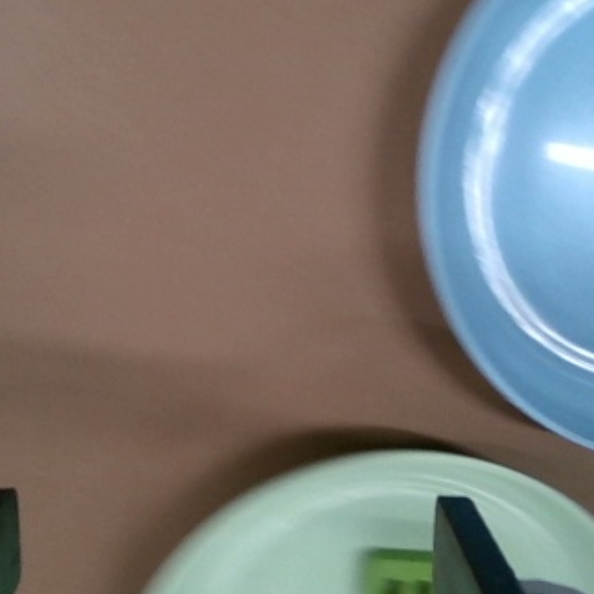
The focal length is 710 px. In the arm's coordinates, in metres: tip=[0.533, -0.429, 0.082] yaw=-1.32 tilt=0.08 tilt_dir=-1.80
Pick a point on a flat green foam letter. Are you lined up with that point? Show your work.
Flat green foam letter: pixel (401, 580)
Spot straight below the gripper: (226, 405)
Error right in the picture ≈ 0.062 m
Error up in the picture ≈ -0.065 m
Picture right, in the arm's axes = (cos(yaw), sin(yaw)) = (cos(-1.32), sin(-1.32)) = (0.248, -0.969)
Picture up, in the arm's axes = (-sin(yaw), cos(yaw)) = (0.969, 0.248)
Move = error right × picture right + error up × picture up = 0.062 × (0.248, -0.969) + (-0.065) × (0.969, 0.248) = (-0.048, -0.076) m
New position = tip + move = (0.533, -0.429) + (-0.048, -0.076) = (0.485, -0.505) m
Distance to move = √((-0.048)² + (-0.076)²) = 0.090 m
Lined up (within 0.02 m)? 0.090 ≥ 0.02, so no
